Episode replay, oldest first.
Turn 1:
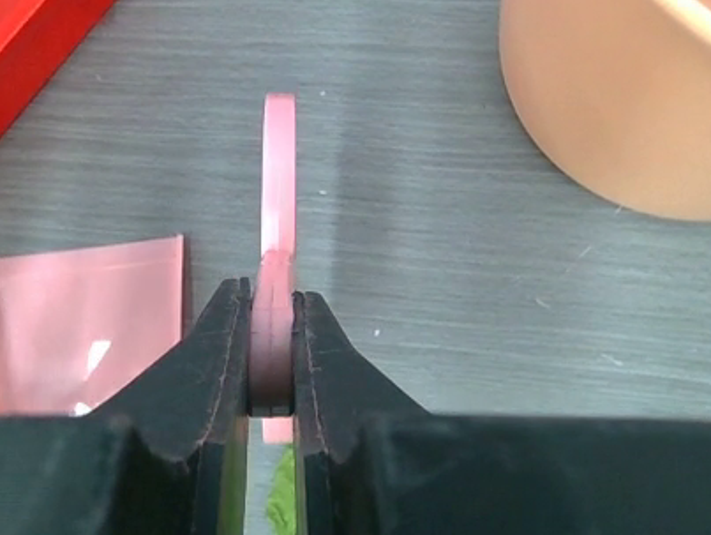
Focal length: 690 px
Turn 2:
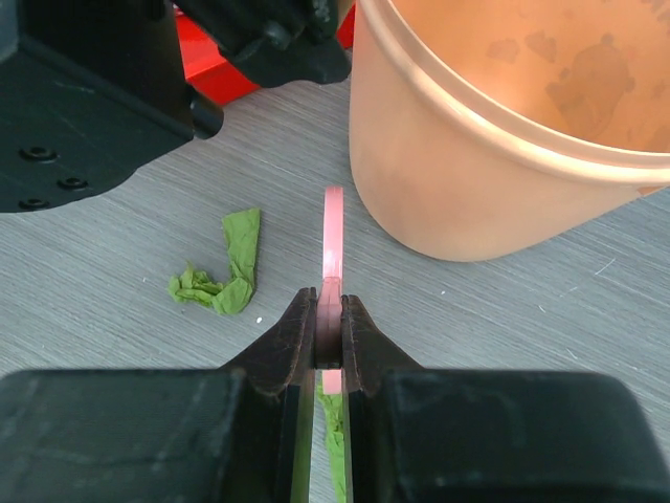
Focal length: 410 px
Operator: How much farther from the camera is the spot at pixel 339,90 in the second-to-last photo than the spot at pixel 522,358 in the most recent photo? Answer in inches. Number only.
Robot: 2.2
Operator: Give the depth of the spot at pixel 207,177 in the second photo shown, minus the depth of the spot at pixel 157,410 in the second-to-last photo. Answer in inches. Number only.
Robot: 12.8
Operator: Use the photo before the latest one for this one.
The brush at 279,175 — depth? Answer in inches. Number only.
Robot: 7.5
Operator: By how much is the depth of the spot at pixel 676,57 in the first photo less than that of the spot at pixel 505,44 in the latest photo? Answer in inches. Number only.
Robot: 7.0
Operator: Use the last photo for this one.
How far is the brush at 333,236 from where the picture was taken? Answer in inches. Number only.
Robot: 7.9
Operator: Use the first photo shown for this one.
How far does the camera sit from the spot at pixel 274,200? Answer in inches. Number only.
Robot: 7.4
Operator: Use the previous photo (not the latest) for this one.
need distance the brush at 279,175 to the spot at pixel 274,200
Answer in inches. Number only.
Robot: 0.3
